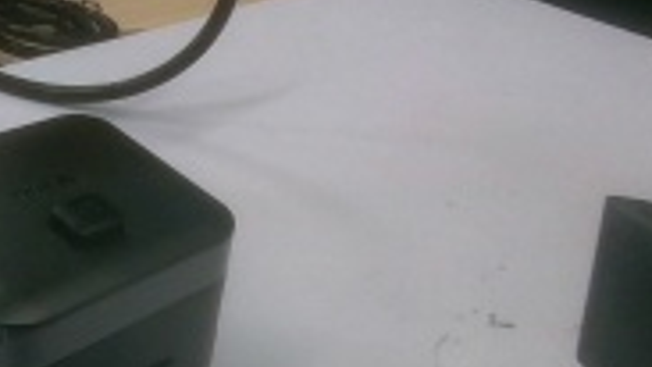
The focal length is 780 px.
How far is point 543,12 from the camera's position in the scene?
1.718 feet

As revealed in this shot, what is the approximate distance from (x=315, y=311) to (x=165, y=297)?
0.086m

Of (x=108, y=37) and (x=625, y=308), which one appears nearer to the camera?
(x=625, y=308)

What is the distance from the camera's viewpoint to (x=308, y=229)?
0.265 m

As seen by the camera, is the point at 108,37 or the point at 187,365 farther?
the point at 108,37

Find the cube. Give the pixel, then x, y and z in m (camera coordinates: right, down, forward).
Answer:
(65, 293), at (-0.046, 0.020, 0.132)

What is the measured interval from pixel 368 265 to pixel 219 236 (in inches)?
4.15

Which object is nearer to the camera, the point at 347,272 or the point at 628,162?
the point at 347,272

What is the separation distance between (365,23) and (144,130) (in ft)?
0.623

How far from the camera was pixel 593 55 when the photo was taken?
46.9cm

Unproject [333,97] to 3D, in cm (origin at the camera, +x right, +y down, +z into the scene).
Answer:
(0.2, -3.9, 35.7)

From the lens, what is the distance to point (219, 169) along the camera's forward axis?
0.940 feet

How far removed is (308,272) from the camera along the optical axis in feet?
0.807

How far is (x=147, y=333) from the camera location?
151mm

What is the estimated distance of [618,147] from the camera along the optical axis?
0.370m

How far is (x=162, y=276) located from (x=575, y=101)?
30.6 cm

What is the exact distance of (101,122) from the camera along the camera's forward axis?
0.182m

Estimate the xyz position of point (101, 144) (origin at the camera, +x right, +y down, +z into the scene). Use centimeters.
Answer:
(-5.2, -0.9, 17.3)
